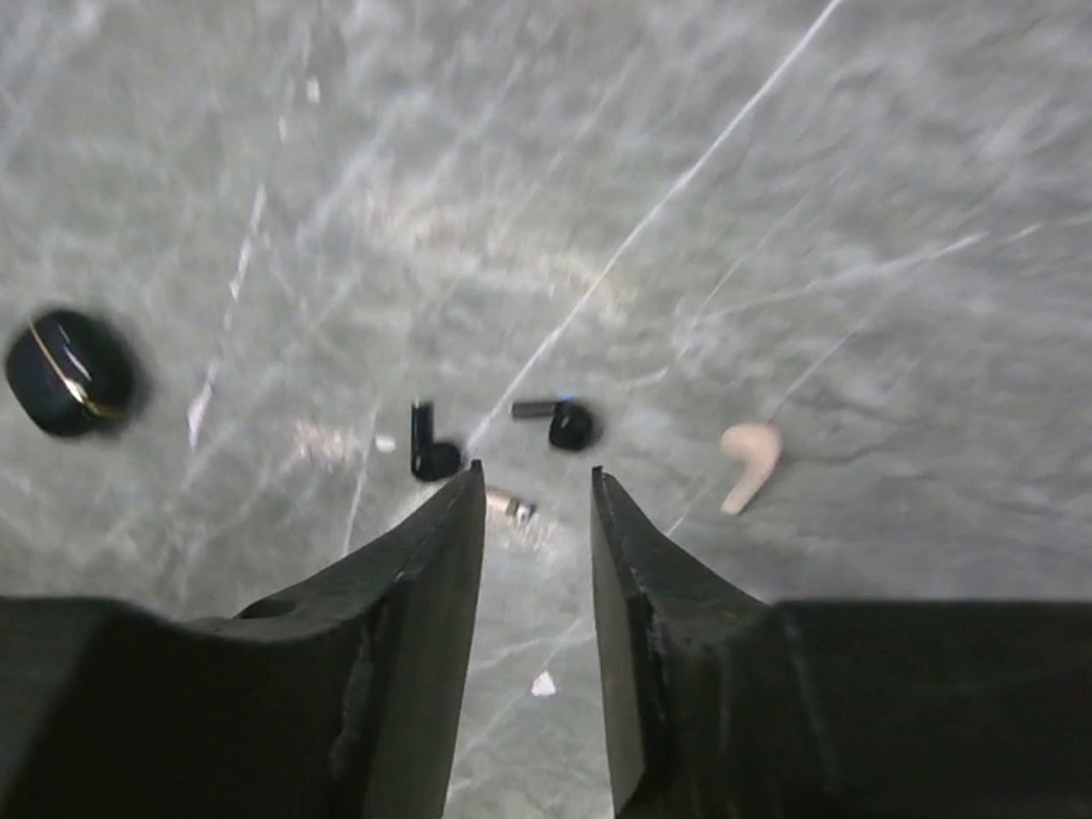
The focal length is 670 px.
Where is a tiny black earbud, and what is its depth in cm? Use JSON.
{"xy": [574, 427], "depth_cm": 22.9}
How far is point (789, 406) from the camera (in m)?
0.22
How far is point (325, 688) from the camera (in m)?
0.06
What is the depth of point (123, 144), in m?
0.29
